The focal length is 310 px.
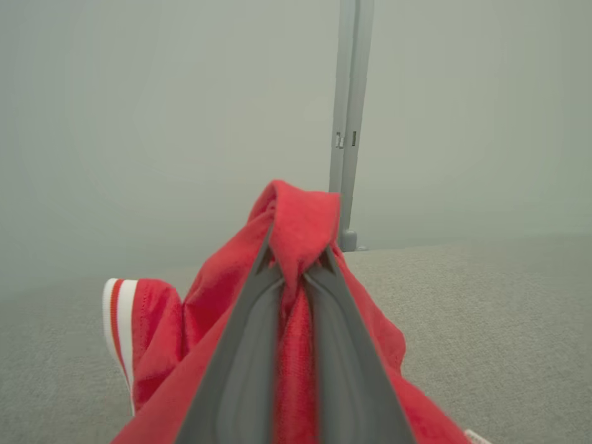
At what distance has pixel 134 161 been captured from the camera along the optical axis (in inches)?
24.17

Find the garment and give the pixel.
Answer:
(298, 229)

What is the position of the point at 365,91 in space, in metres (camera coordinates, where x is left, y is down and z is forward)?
(-0.151, -0.284, 0.657)

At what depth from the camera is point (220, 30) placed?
0.543 metres

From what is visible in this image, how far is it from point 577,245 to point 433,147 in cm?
34.4

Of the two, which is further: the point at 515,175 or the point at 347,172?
the point at 515,175

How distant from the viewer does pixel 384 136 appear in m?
0.709

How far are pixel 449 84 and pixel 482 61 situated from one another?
0.085 meters

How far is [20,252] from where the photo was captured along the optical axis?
0.648 metres

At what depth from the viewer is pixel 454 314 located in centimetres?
35.0

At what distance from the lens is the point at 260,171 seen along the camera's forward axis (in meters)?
0.676

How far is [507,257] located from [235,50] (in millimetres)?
591

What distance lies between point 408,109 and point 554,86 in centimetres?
37.7

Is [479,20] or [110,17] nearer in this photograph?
[110,17]

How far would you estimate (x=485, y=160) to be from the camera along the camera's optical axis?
0.780 meters

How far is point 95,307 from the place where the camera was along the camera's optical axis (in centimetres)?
35.3

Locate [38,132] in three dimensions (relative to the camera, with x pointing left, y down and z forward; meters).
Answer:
(0.501, -0.174, 0.554)

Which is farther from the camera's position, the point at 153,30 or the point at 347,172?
the point at 347,172
